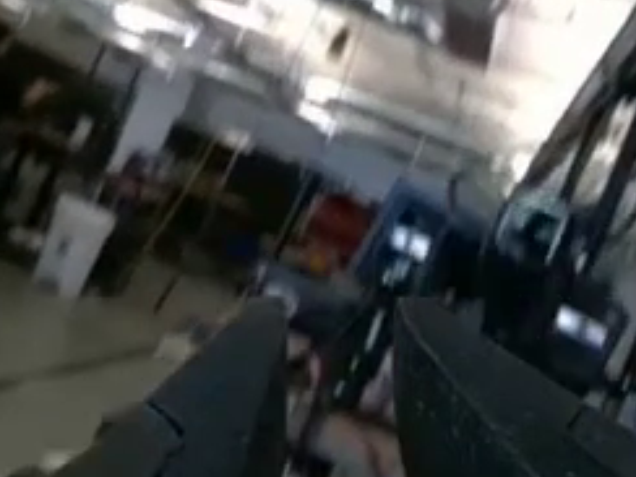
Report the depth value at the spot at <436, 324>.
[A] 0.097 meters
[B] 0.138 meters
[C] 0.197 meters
A
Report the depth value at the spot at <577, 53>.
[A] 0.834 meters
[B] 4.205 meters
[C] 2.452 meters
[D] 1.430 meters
B
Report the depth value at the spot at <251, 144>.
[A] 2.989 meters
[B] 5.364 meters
B
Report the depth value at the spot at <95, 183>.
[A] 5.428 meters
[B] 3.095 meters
A
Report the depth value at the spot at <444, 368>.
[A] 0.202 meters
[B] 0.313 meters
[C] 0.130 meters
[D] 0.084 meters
D
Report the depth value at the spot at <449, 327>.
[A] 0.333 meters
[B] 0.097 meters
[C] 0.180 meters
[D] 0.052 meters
B
